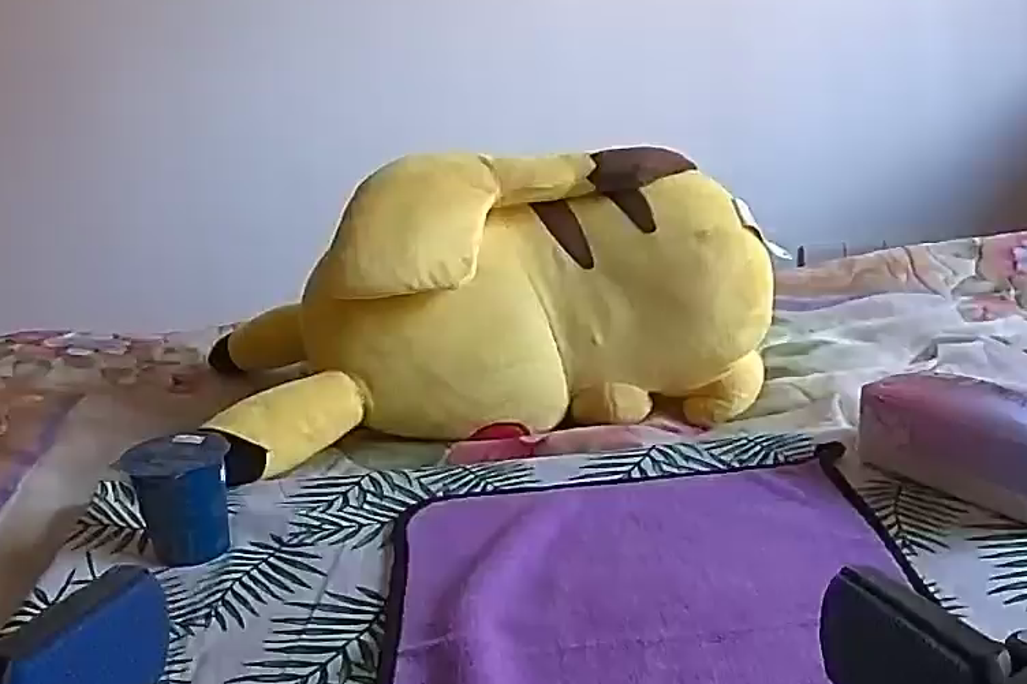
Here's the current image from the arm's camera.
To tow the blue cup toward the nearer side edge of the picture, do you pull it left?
yes

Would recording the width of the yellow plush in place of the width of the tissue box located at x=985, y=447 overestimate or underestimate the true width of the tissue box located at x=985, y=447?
overestimate

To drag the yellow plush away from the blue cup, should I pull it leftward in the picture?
no

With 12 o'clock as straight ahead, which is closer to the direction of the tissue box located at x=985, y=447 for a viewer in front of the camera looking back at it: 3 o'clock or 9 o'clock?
9 o'clock

